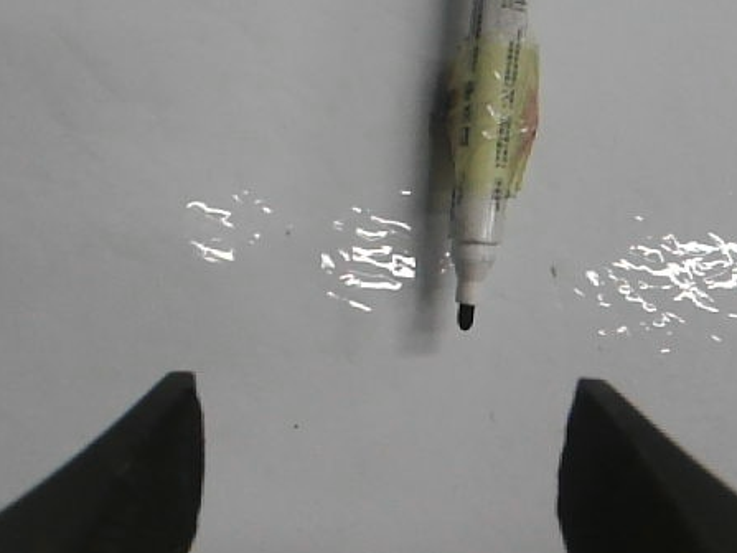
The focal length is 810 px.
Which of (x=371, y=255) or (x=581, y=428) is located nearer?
(x=581, y=428)

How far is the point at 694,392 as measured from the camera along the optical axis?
0.829ft

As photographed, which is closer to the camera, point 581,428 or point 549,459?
point 581,428

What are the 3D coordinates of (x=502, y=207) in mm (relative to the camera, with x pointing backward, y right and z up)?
(-223, 37, 19)

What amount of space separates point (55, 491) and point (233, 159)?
0.14 m

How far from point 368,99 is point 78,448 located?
117 mm

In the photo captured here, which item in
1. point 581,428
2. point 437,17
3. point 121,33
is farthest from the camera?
point 437,17

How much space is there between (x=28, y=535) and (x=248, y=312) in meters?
0.14

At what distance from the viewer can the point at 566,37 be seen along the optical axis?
0.764 feet

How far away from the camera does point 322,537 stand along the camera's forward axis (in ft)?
0.75

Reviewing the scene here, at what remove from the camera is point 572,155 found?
242mm

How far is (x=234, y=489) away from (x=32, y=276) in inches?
2.97

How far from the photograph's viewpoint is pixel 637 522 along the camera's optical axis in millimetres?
91

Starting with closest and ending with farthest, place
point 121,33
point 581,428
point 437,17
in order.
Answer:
point 581,428
point 121,33
point 437,17

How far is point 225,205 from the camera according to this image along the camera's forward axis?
8.38 inches

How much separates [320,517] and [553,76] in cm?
14.1

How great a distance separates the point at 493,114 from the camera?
0.22 m

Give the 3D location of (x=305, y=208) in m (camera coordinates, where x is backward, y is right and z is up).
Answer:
(-0.219, -0.017, 0.018)

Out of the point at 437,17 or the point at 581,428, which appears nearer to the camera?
the point at 581,428

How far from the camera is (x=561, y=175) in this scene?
0.24 m

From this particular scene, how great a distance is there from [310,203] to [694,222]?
0.401ft

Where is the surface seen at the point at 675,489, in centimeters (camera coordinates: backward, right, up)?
(-8.7, 3.2, -2.2)

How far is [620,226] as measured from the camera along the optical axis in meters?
0.25
